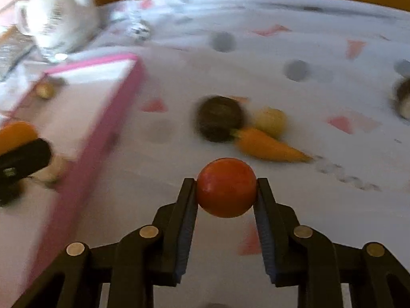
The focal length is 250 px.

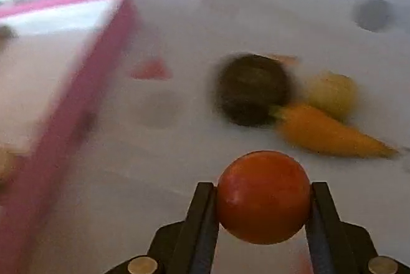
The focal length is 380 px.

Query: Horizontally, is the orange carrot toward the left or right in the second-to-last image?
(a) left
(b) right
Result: b
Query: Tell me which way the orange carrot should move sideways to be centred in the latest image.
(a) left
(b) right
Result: a
